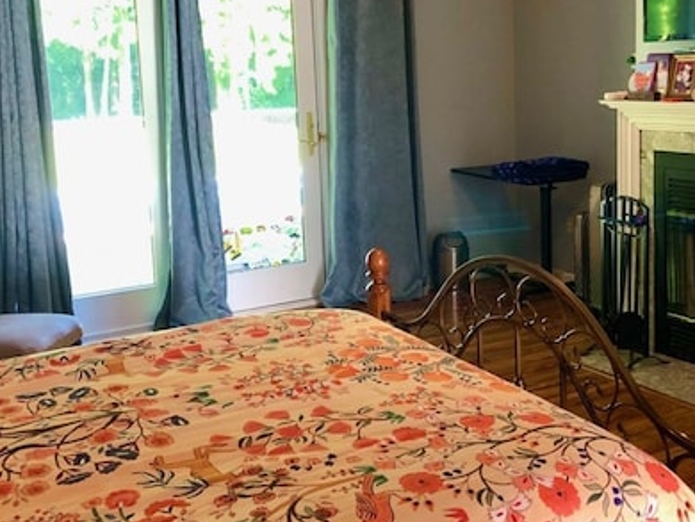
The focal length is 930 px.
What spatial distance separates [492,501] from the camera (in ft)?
4.90

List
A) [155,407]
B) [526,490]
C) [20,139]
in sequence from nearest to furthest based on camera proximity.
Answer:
[526,490] → [155,407] → [20,139]

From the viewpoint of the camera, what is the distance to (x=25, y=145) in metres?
4.29

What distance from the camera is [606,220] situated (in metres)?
4.37

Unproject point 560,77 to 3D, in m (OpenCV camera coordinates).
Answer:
(1.27, -1.09, 5.49)

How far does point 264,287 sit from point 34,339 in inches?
71.4

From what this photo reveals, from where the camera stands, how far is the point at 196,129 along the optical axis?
4734 millimetres

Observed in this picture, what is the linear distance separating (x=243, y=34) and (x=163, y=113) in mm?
649

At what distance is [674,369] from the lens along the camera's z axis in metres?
4.12

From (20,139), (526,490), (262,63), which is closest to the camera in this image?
(526,490)

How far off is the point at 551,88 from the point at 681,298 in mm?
1830

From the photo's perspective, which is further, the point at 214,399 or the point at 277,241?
the point at 277,241

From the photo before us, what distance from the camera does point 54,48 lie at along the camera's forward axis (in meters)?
4.51

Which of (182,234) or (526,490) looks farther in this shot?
(182,234)

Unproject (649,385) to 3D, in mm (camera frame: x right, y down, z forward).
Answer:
(1270, 523, 3942)

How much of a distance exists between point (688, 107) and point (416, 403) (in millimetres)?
2537

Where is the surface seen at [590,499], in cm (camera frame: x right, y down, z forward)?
(39, 39, 153)

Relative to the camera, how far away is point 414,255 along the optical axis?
551 centimetres

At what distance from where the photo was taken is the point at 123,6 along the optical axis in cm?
464

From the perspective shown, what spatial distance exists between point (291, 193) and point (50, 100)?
1435mm

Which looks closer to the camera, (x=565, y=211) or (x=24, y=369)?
(x=24, y=369)

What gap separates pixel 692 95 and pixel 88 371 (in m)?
2.82

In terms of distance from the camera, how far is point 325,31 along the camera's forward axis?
17.0ft
